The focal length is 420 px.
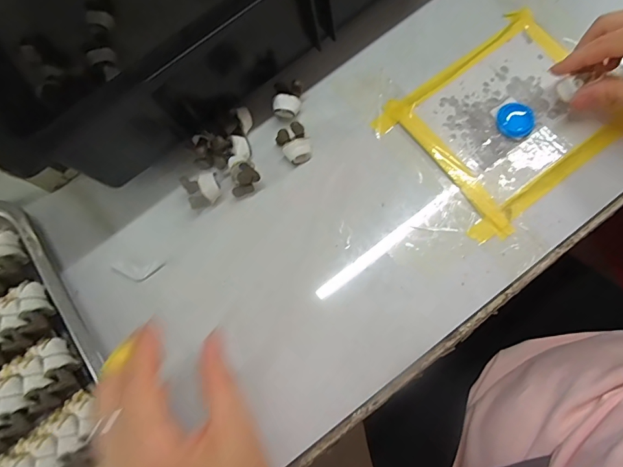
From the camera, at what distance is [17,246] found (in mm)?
347

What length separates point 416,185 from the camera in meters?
0.327

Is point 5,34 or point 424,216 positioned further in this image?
point 5,34

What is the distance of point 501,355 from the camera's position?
41.4cm

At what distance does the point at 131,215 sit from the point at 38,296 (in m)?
0.086

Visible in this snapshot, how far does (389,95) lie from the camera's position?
353mm

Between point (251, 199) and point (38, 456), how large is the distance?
22.5 centimetres

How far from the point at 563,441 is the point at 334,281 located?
21.7 centimetres

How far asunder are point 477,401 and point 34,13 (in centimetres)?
52.6

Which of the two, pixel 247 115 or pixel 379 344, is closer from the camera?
pixel 379 344

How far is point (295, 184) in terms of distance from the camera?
0.342 metres

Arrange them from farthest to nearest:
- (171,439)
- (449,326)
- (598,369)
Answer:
(598,369) > (449,326) > (171,439)

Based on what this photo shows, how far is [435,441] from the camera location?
430mm

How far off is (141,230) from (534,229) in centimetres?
30.9

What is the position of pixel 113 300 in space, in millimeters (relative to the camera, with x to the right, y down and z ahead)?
(-146, 50, 331)

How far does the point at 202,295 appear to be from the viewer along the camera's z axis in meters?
0.329

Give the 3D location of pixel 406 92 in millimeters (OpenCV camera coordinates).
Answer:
(82, -120, 352)

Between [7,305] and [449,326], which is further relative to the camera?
[7,305]

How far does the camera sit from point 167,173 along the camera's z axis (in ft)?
1.197

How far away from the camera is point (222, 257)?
33.9 cm

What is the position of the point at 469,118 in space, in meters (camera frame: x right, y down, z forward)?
(0.130, -0.095, 0.332)

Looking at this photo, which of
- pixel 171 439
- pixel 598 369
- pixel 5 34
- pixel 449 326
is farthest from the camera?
pixel 5 34

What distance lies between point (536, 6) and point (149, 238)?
1.269 ft
